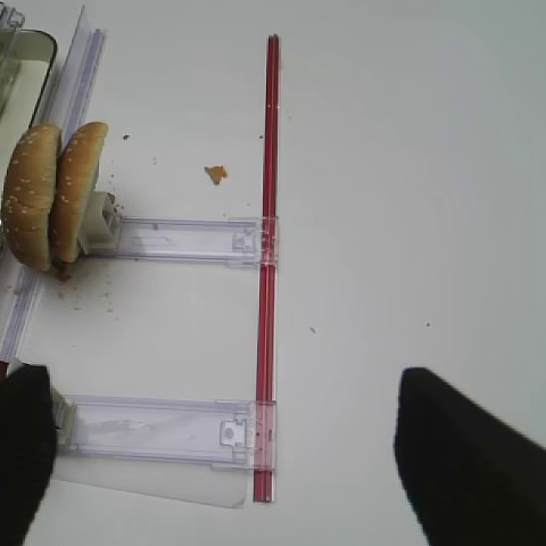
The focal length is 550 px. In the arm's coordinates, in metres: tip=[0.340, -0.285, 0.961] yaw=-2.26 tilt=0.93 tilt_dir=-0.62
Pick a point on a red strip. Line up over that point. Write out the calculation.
Red strip: pixel (266, 284)
Going straight down, the gripper lands at: (253, 525)
Error right in the image ≈ 0.012 m
Error up in the image ≈ 0.147 m
Image right, in the arm's axes = (cos(yaw), sin(yaw)) = (cos(-2.26), sin(-2.26)) = (-0.636, -0.772)
Image up, in the arm's axes = (-sin(yaw), cos(yaw)) = (0.772, -0.636)
Move = error right * image right + error up * image up = 0.012 * (-0.636, -0.772) + 0.147 * (0.772, -0.636) = (0.106, -0.103) m
New position = tip + move = (0.340, -0.285) + (0.106, -0.103) = (0.446, -0.388) m
Distance to move = sqrt(0.106^2 + (-0.103)^2) = 0.148 m
Lined up to begin with (within 0.02 m)? 0.148 >= 0.02, so no
